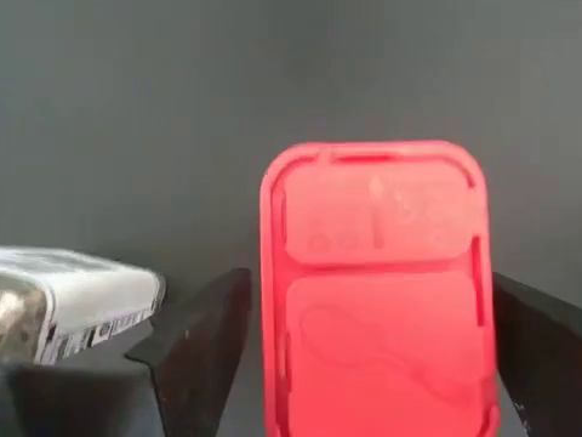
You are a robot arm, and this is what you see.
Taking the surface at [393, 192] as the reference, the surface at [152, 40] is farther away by 3.7 inches.
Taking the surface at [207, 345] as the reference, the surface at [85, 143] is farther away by 3.4 inches.
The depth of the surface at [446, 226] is 3.0 inches.
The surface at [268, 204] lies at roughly 3.2 inches from the camera.
